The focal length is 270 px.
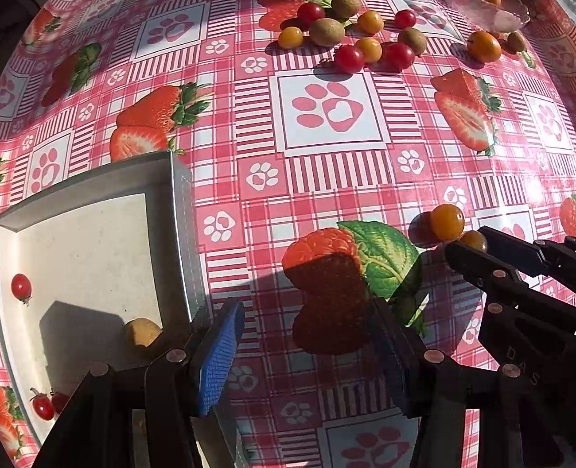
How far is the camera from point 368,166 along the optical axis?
16.9 cm

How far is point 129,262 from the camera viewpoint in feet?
0.529

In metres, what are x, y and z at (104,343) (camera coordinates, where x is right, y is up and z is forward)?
(-0.134, -0.078, 0.153)

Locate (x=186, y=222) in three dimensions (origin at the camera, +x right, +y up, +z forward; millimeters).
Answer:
(-56, 6, 144)

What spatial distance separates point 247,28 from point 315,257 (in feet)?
0.662

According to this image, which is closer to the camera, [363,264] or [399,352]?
[399,352]

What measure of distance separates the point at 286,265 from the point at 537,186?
9.17 inches

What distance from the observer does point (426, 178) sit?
168 millimetres

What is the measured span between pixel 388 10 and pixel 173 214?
272 mm

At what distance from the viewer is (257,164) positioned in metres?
0.171

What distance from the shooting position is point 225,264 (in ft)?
0.532

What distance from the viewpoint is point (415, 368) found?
65 millimetres

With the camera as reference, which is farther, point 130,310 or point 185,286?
point 130,310

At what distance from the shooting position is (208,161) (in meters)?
0.171

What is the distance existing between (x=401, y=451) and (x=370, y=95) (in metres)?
0.267

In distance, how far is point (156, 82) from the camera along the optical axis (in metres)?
0.183

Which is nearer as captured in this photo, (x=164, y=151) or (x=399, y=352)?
(x=399, y=352)

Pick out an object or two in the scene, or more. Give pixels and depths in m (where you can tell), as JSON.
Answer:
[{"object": "tan fruit", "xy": [142, 332], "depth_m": 0.135}, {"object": "red cherry tomato", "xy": [21, 285]}]
